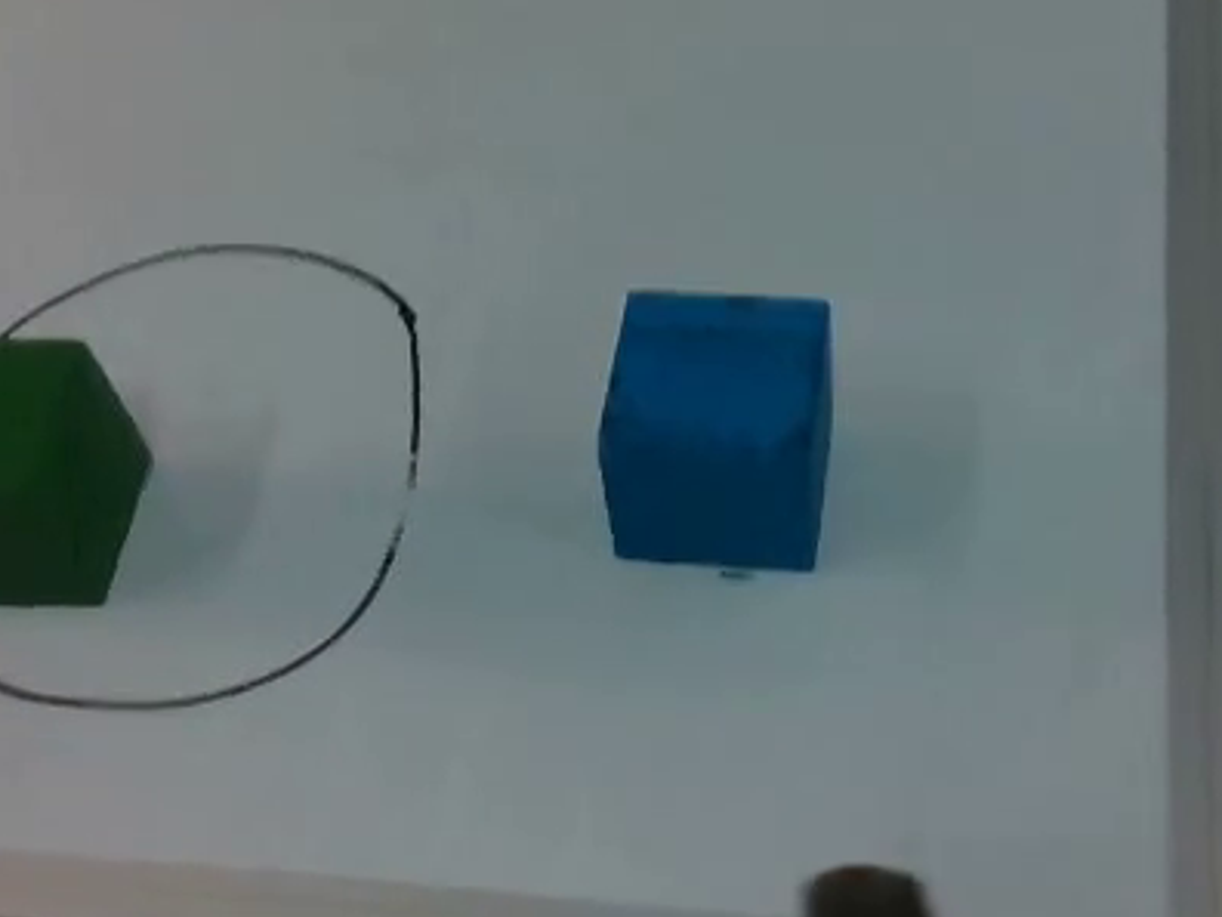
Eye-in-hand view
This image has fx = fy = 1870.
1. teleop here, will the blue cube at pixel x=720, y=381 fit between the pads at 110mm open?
yes
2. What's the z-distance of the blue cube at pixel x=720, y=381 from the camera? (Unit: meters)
0.440m
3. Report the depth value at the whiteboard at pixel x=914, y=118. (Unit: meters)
0.571m
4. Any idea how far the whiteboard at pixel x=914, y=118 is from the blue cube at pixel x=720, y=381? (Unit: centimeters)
16.8cm
